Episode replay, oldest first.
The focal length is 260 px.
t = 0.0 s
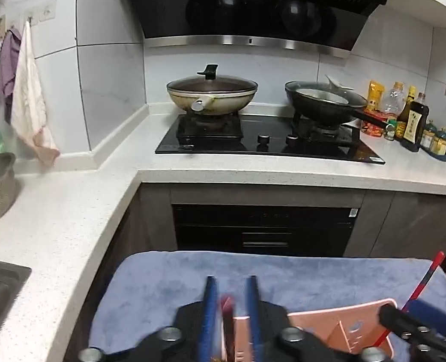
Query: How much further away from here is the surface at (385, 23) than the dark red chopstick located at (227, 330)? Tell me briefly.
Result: Roughly 28.9 inches farther from the camera.
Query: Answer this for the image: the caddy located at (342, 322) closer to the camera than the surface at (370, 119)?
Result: yep
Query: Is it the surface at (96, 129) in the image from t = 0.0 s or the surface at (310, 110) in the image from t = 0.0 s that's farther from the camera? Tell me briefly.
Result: The surface at (310, 110) in the image from t = 0.0 s.
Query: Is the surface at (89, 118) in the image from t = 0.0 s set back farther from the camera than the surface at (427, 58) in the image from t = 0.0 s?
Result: nope
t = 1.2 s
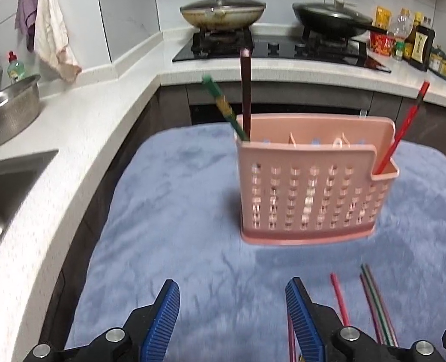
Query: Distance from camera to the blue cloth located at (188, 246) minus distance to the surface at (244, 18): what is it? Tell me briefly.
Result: -18.6 inches.
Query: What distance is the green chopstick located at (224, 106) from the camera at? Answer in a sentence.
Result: That's 8.0 inches.
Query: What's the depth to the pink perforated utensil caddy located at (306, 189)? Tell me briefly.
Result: Around 10.3 inches.
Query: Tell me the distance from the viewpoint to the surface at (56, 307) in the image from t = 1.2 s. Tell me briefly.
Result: 10.5 inches or so.
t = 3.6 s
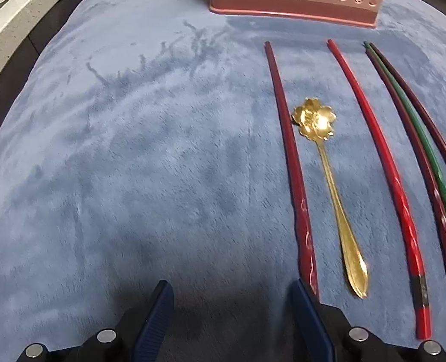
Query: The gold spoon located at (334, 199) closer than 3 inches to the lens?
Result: nope
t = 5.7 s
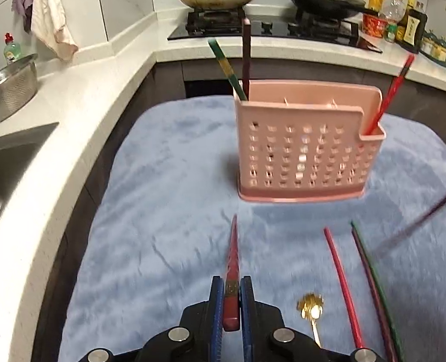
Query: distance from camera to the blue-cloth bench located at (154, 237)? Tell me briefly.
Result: Estimated at 12.4 inches.
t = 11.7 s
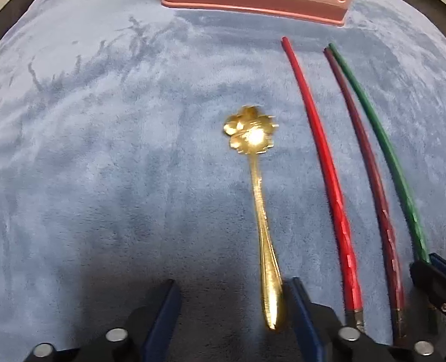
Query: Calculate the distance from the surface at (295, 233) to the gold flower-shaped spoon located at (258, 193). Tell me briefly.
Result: Best guess: 1.1 inches.
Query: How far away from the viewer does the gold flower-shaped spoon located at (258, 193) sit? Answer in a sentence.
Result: That's 5.4 inches.
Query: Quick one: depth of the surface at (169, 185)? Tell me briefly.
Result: Looks like 5.2 inches.
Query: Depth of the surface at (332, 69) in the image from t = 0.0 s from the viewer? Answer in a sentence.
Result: Its depth is about 43.0 inches.
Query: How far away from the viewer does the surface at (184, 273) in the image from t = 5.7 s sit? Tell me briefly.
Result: Maybe 10.9 inches.
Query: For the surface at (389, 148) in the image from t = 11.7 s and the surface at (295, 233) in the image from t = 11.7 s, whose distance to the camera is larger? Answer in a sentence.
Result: I'd go with the surface at (389, 148) in the image from t = 11.7 s.
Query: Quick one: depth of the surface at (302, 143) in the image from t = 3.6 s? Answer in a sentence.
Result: It's 6.0 inches away.
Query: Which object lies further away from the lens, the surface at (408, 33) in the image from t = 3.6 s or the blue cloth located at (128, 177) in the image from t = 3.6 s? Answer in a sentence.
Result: The surface at (408, 33) in the image from t = 3.6 s is further.
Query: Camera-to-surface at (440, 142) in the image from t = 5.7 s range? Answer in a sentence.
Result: The camera is 18.2 inches from the surface at (440, 142) in the image from t = 5.7 s.
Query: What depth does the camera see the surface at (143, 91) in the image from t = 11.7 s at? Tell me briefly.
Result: Roughly 6.1 inches.
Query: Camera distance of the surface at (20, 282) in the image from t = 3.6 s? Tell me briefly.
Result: Depth: 4.5 inches.
